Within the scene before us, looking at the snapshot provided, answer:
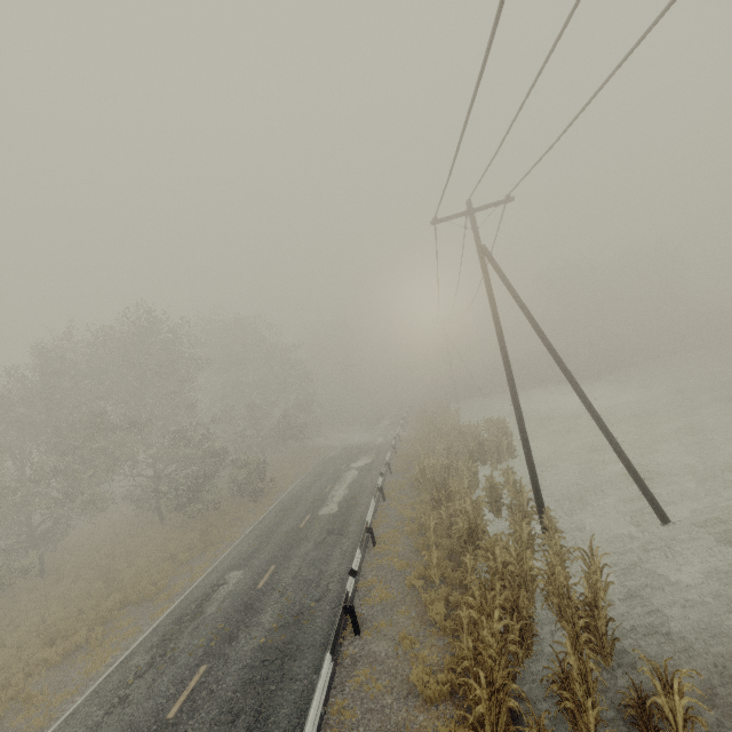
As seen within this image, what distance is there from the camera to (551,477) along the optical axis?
18.9 meters

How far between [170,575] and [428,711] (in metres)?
14.8

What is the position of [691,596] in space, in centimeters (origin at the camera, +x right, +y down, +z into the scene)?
(820, 580, 922)

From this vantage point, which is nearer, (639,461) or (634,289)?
(639,461)

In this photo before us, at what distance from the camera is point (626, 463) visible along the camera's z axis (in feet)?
41.0

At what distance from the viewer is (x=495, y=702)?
20.4ft

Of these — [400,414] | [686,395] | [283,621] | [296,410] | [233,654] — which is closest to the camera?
[233,654]

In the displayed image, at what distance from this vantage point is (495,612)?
7926 mm

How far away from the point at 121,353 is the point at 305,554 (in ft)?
59.8

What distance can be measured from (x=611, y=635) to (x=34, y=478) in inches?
992

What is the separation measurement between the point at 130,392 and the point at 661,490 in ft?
106

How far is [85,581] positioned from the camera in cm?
1892

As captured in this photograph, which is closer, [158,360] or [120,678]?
[120,678]

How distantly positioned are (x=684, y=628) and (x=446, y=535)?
7167 millimetres

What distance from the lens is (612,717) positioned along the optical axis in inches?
270

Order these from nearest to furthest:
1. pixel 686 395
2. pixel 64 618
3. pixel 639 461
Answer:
pixel 64 618
pixel 639 461
pixel 686 395

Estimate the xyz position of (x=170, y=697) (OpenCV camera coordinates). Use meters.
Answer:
(-4.97, 8.45, 9.34)

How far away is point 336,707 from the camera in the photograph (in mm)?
7996

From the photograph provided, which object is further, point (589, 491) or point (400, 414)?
point (400, 414)
